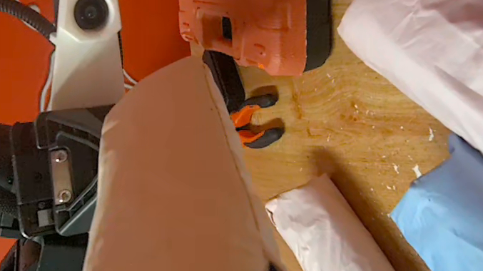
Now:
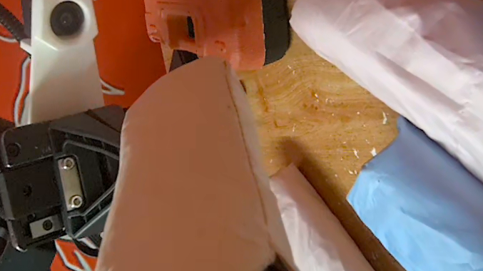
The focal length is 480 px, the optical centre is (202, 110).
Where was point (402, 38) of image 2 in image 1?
[465, 54]
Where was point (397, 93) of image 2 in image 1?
[455, 111]
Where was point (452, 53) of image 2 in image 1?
out of view
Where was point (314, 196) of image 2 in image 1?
[347, 209]
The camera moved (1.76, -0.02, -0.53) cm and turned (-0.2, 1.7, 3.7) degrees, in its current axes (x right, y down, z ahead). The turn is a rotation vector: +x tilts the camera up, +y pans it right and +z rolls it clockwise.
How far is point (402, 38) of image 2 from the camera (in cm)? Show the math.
Match in image 1: (465, 54)
Lens distortion: small, but non-square pixels can throw off triangulation
Estimated depth ≈ 23.7 cm
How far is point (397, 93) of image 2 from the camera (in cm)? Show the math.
Match in image 1: (455, 111)
Lens distortion: small
Corrected for the turn = (455, 111) rotated by (0.2, -1.7, -3.7) degrees = (437, 94)
Parallax in x = 437 − 397 = 40 px
Pixels from centre = 437 − 202 = 235 px
Depth = (focal length × move right − pixels from centre × move ahead) ÷ parallax = (480 × 1.76 − 235 × (-0.53)) ÷ 40 = (844.8 − (-124.55)) ÷ 40 = 969.35 ÷ 40 = 24.2 cm
